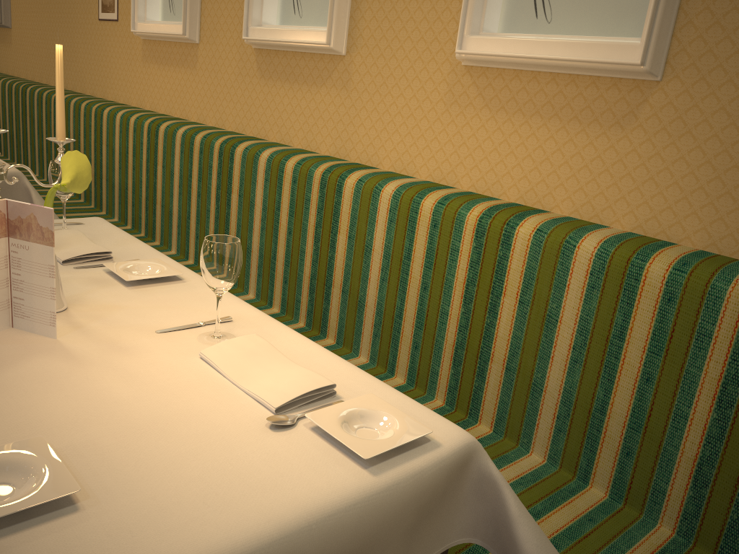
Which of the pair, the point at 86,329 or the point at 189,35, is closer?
the point at 86,329

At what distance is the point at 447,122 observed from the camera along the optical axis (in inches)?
86.8

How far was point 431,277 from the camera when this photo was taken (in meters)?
2.09

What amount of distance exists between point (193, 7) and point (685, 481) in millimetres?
3049

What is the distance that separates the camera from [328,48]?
8.29ft

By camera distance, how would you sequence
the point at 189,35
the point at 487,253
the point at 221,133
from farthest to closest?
1. the point at 189,35
2. the point at 221,133
3. the point at 487,253

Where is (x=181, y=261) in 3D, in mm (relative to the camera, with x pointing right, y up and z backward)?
(-965, 80, -3286)

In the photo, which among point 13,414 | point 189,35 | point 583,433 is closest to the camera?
point 13,414

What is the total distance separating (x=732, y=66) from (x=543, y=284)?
70 cm

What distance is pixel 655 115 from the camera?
5.55 ft

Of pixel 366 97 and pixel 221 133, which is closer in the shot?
pixel 366 97

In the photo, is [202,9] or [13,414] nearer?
[13,414]

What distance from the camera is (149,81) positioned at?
12.5 ft

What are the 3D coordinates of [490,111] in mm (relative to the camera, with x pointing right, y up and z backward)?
(391, 536, -2072)

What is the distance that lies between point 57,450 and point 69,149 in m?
3.96

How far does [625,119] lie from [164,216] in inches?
97.6

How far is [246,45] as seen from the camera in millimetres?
3035

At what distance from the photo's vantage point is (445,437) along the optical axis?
112 centimetres

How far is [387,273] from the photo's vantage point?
224 centimetres

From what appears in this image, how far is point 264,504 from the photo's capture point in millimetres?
891

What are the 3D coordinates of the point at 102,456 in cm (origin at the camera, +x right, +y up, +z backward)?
(-40, -27, -95)

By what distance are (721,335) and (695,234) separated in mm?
311

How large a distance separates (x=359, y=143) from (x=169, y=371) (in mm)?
1524
